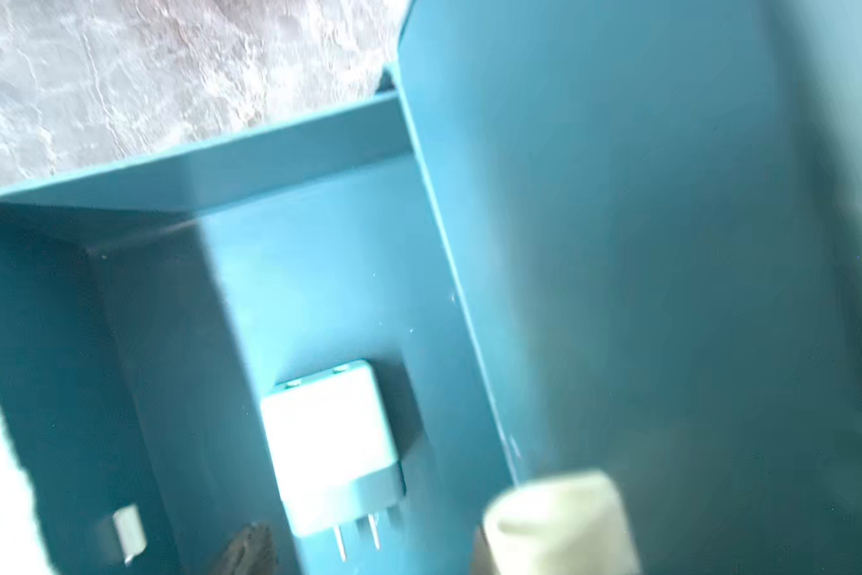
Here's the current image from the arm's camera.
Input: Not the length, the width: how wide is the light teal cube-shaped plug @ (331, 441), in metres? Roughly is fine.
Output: 0.04 metres
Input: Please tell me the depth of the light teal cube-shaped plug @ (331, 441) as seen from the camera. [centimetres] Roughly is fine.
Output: 14 centimetres
